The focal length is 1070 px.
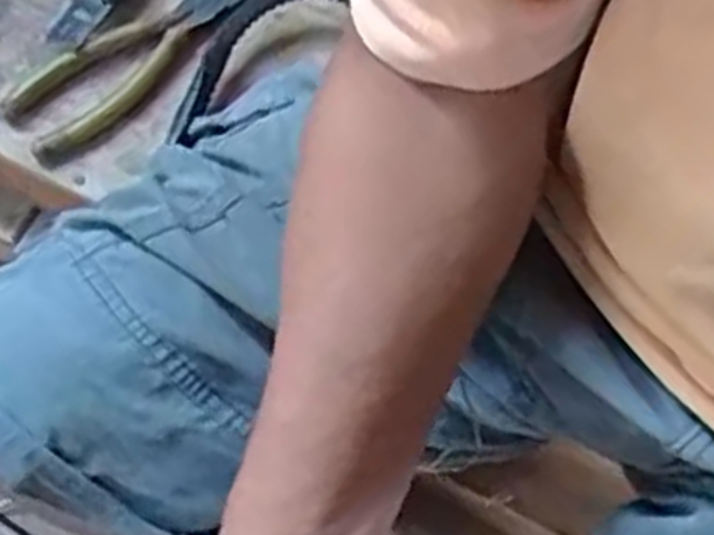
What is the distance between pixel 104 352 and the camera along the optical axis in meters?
0.437

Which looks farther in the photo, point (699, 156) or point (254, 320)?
point (254, 320)

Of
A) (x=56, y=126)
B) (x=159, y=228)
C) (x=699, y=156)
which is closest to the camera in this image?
(x=699, y=156)

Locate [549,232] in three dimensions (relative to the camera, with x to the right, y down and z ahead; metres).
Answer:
(0.071, -0.013, 0.411)

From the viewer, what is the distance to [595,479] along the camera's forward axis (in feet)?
1.924

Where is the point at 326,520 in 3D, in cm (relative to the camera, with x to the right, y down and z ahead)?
(-1.1, 8.7, 36.1)

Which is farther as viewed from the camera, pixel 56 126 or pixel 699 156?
pixel 56 126

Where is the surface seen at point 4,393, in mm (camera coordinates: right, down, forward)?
(-149, 53, 436)

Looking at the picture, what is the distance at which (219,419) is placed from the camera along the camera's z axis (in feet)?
1.487

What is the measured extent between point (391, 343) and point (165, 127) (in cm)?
29.0

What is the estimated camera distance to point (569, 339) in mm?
417

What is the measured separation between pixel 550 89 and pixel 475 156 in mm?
40

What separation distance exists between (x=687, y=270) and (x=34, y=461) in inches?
10.48

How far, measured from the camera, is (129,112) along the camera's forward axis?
23.79 inches

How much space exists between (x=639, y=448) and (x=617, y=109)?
0.153m

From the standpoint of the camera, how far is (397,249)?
36.1 centimetres

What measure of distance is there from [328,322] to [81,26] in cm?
33.6

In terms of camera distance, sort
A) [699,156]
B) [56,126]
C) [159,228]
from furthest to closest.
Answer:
1. [56,126]
2. [159,228]
3. [699,156]

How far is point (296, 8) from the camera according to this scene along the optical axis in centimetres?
61.9

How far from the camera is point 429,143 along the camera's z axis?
361 millimetres

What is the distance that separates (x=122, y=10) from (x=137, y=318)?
252 mm

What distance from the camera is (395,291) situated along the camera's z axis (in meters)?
0.361
